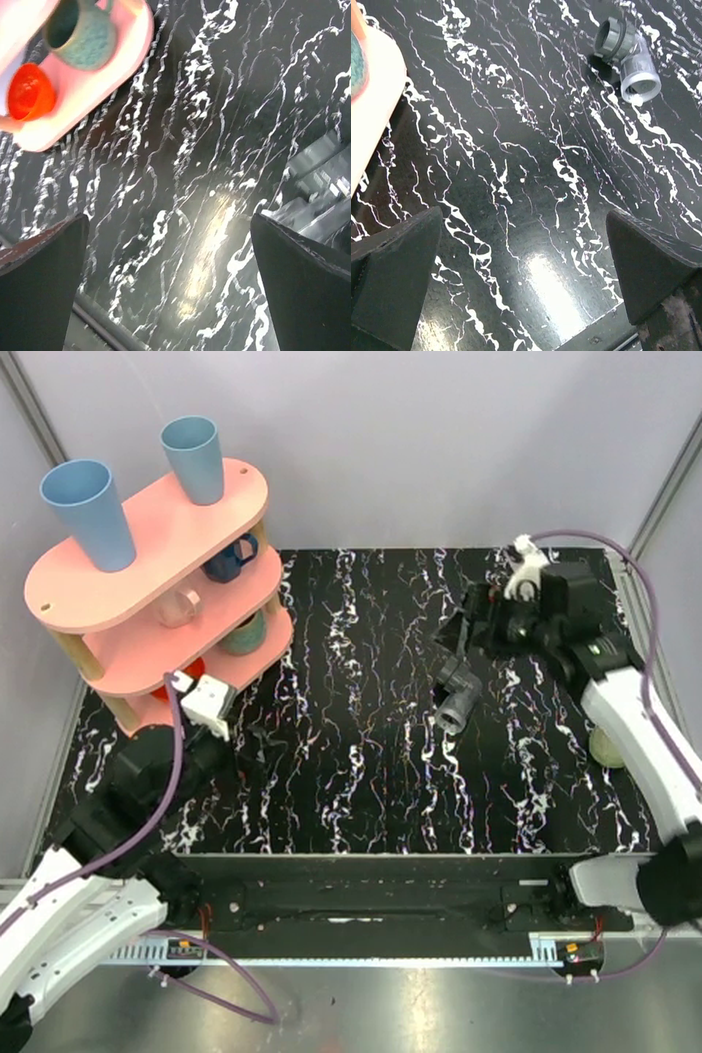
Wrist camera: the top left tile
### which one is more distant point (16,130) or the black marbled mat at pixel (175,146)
point (16,130)

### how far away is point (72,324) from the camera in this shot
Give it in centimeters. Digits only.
50.7

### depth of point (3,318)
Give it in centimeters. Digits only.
7.2

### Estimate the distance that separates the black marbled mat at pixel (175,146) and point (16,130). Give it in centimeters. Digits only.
38.7

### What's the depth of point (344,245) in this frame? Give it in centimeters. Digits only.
31.6

